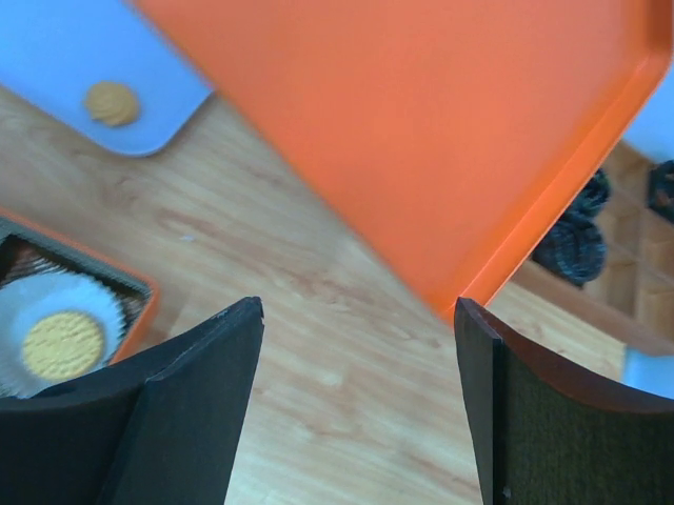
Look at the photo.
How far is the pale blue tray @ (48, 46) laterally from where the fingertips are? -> Seen from the wrist camera, the pale blue tray @ (48, 46) is offset from the fingertips by 27.3 centimeters to the left.
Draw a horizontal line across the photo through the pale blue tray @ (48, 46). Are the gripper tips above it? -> No.
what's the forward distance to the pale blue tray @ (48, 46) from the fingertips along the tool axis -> In the pointing direction, the distance still to close between the jaws and the pale blue tray @ (48, 46) is 29.6 centimeters.
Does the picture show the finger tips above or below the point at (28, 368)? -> The finger tips appear above the point at (28, 368) in the picture.
